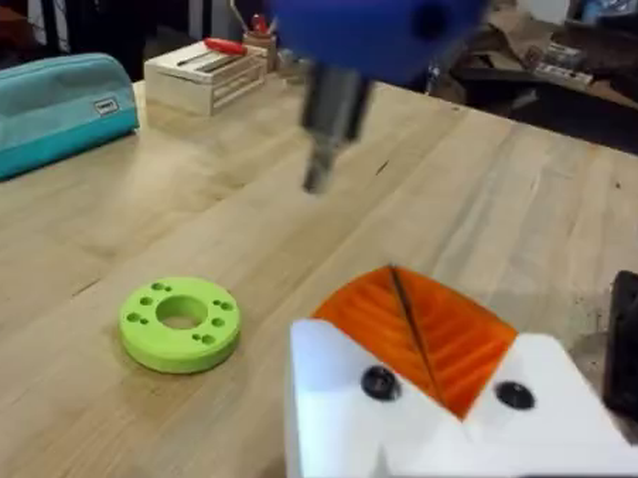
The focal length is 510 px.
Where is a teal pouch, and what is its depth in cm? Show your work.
Location: (30, 115)
Edge pixels: (14, 67), (46, 163)
Apparent size = √((46 - 14)² + (163 - 67)²) = 101 px
Real size ≈ 10.1 cm
Depth = focal length · real size / apparent size = 510 · 10.1 / 101 = 51.0 cm
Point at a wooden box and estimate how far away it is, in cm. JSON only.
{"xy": [207, 74], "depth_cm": 68.3}
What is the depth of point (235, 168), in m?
0.599
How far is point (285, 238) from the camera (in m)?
0.498
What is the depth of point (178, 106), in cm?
72.1
